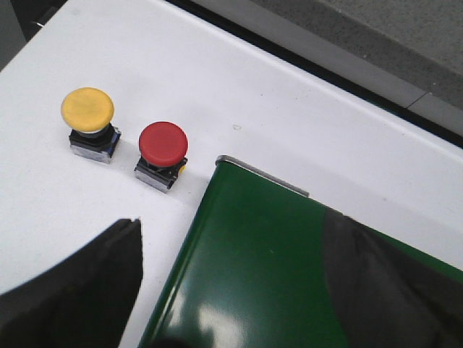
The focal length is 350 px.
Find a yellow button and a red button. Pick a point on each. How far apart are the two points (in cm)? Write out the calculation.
Yellow button: pixel (87, 108), depth ≈ 27.3 cm
Red button: pixel (163, 143), depth ≈ 27.7 cm
Gap in the image plane ≈ 6.2 cm
Depth gap = 27.7 - 27.3 = 0.4 cm
Straight-line distance = √(gap in the image plane² + depth gap²) = √(6.2² + 0.4²) = 6.2 cm
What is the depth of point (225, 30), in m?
0.44
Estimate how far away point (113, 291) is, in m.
0.09
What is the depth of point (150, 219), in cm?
32.4
